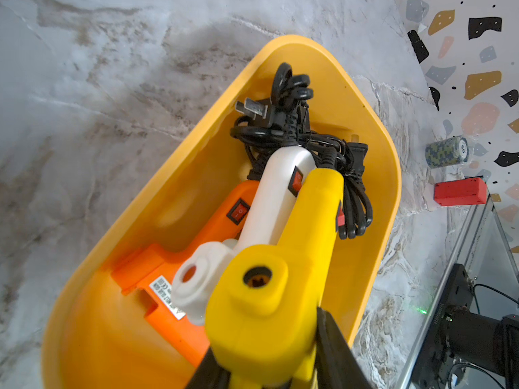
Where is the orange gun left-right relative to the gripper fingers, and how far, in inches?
left 3.1 inches

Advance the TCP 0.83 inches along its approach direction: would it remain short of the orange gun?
yes

